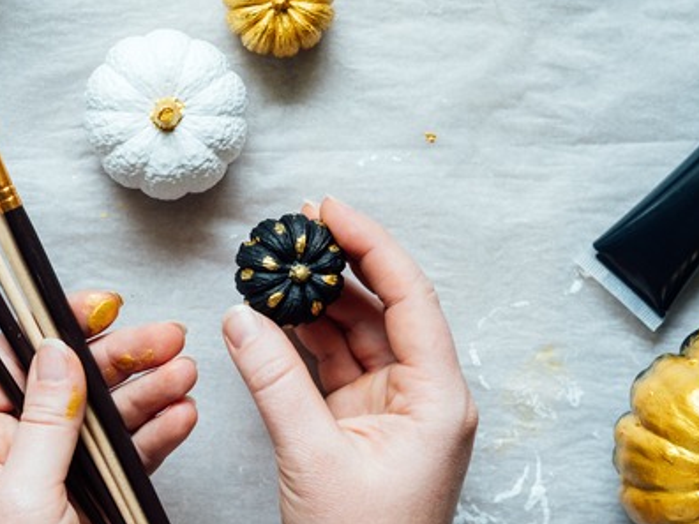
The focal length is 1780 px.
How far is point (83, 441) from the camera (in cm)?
72.9
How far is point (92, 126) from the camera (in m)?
0.775
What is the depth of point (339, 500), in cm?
72.0
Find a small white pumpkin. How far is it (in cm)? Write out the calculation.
Pixel: (166, 113)
Edge pixels: (135, 37), (196, 191)
Apparent size = sqrt((196 - 135)^2 + (191 - 37)^2) = 166 px
Physical size ≈ 7.2 cm
Distance from the camera = focal length * physical size / apparent size = 1780 * 7.2 / 166 = 77.2 cm
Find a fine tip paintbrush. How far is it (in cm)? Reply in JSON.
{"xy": [15, 394], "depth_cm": 74.3}
